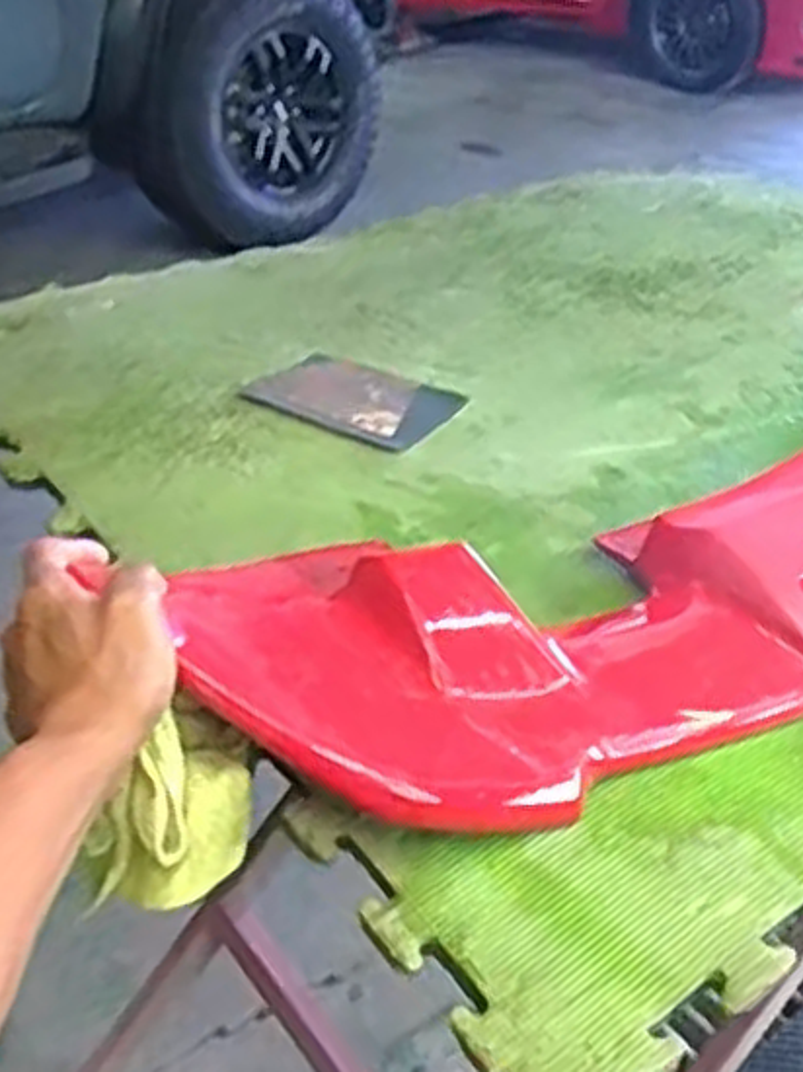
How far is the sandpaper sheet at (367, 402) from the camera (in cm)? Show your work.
Endpoints: (239, 393), (466, 401)
Actual span ≈ 18.4 cm
Span in the image = √((466 − 239)² + (401 − 393)²) = 227 px
Focal length ≈ 1230 px
Depth = focal length × actual span ÷ span in the image = 1230 × 18.4 ÷ 227 = 99.7 cm
